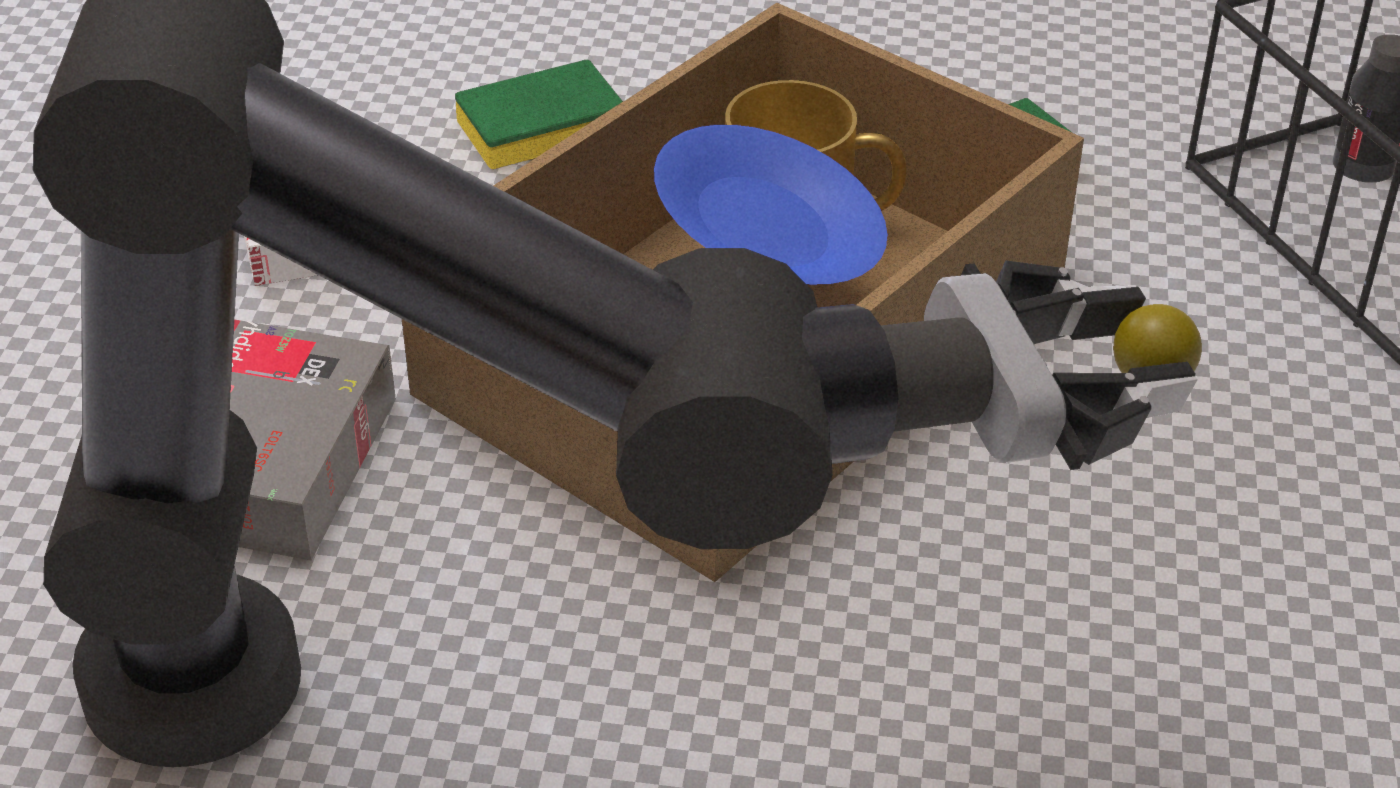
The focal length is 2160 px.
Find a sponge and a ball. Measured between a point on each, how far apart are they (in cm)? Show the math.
Sponge: at (532, 111), depth ~ 161.4 cm
Ball: at (1156, 338), depth ~ 104.3 cm
Gap across the image ~ 39.1 cm
Depth gap = 161.4 - 104.3 = 57.1 cm
Straight-line distance = sqrt(gap across the image**2 + depth gap**2) = sqrt(39.1**2 + 57.1**2) = 69.2 cm
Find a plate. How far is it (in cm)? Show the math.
Location: (771, 201)
Edges: (656, 159), (886, 241)
Size in the image = sqrt((886 - 656)**2 + (241 - 159)**2) = 244 px
Real size ~ 15.8 cm
Depth = focal length * real size / size in the image = 2160 * 15.8 / 244 = 139.9 cm
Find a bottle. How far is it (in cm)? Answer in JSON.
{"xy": [1378, 107], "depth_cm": 155.5}
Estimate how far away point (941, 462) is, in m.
1.371
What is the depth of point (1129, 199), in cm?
158.0
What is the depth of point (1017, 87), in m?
1.689
